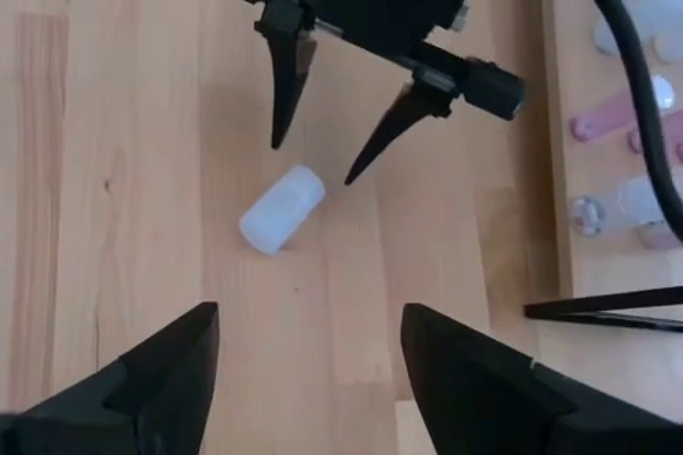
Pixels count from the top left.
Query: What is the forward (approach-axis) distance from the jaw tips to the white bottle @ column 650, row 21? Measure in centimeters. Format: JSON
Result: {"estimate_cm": 30.9}
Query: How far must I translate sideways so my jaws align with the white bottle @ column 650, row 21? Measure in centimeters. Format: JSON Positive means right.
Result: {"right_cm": 29.4}
